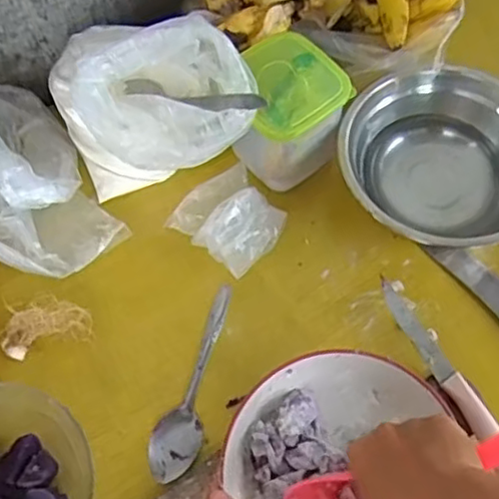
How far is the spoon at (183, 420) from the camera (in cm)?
55.8
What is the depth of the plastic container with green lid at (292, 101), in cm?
61.2
